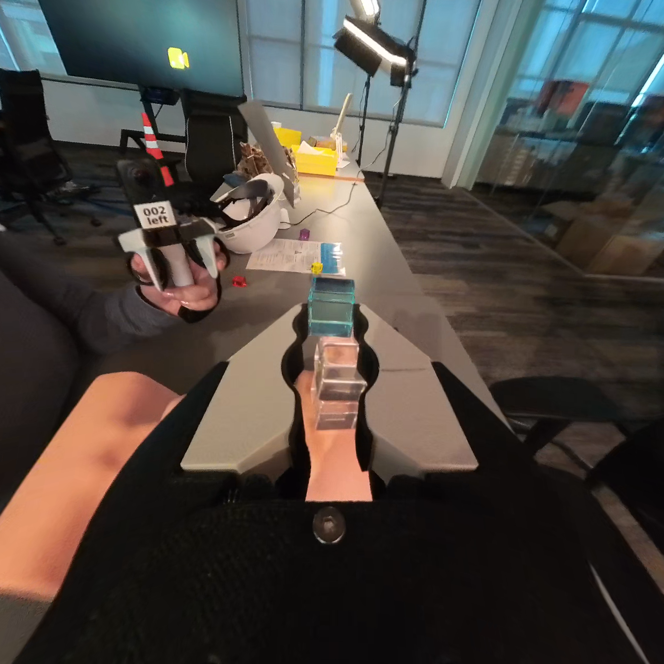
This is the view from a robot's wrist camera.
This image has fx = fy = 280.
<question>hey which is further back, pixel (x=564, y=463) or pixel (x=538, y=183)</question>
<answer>pixel (x=538, y=183)</answer>
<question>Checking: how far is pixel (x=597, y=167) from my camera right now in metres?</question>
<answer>3.78 m</answer>
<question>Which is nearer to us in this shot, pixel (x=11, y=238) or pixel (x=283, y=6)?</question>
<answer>pixel (x=11, y=238)</answer>
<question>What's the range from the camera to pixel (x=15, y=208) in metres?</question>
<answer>2.10 m</answer>
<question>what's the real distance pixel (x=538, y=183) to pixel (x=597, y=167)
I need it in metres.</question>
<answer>0.68 m</answer>
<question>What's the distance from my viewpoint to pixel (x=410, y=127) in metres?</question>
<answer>4.35 m</answer>
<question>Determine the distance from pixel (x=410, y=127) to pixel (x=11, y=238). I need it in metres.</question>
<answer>5.27 m</answer>
